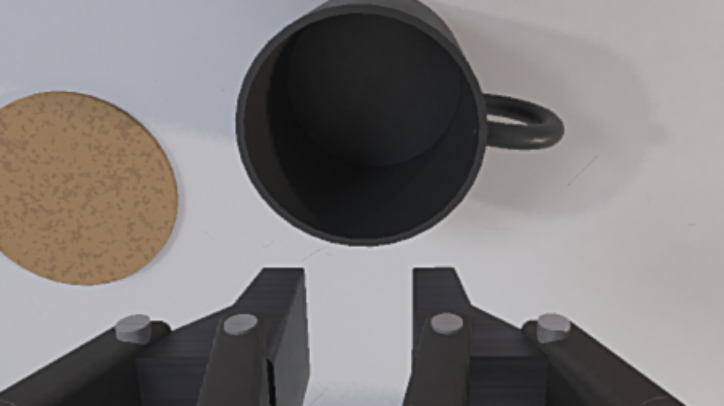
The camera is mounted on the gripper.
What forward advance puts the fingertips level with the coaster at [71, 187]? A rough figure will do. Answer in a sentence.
The fingertips would come level with the coaster at [71, 187] after a forward move of 201 millimeters.
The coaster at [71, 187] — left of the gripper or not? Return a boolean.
true
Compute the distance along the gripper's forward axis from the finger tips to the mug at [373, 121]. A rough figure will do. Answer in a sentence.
The axial distance from the jaws to the mug at [373, 121] is 202 millimeters.
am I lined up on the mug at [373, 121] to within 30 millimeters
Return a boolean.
true
